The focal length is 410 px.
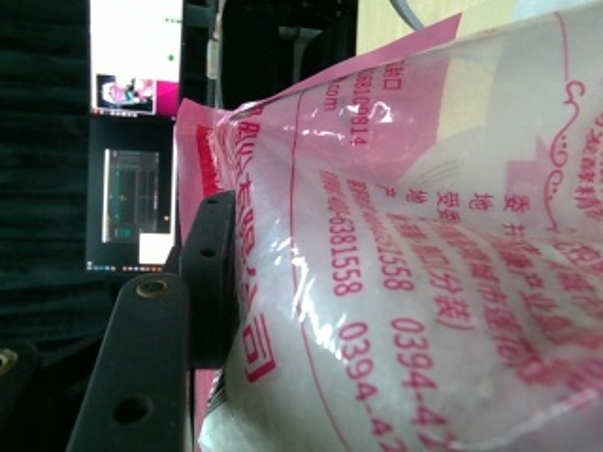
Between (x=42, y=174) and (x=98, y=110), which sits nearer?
(x=98, y=110)

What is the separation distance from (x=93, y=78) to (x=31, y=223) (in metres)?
0.783

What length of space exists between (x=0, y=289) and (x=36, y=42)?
44.95 inches

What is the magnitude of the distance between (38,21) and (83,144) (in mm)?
571

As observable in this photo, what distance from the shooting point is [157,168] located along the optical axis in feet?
5.086

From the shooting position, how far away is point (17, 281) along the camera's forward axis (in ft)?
5.889

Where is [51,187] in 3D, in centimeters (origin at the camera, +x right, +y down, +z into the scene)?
(-115.9, -18.0, 180.2)

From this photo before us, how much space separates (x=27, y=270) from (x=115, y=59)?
41.92 inches

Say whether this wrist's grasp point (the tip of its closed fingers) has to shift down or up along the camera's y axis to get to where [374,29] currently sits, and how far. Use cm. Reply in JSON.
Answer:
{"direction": "up", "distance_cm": 25.5}

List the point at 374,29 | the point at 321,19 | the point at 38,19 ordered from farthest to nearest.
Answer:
1. the point at 38,19
2. the point at 321,19
3. the point at 374,29

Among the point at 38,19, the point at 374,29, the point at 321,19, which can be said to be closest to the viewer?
the point at 374,29

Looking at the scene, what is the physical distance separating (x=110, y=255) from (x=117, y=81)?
2.189 feet

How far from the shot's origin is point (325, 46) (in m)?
1.289

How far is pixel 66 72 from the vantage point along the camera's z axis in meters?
1.770

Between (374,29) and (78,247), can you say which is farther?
(78,247)

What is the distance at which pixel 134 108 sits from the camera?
5.005ft

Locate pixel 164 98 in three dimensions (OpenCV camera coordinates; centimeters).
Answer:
(-53.2, -49.4, 154.8)

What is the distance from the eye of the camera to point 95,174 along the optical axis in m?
1.508

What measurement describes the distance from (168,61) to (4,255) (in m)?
1.179

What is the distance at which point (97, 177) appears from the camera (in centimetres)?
151.0

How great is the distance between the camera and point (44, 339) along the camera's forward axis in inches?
72.22

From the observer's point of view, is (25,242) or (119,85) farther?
(25,242)

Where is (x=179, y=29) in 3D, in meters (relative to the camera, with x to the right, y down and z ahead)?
(-0.470, -0.761, 1.540)

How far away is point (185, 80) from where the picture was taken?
1.577m

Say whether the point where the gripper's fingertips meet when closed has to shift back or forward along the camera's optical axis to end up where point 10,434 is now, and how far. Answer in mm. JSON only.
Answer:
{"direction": "back", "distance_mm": 65}

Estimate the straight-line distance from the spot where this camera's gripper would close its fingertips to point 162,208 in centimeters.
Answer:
154.9

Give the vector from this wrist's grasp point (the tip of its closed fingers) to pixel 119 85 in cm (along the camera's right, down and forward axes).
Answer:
(-69.5, -54.5, 139.3)
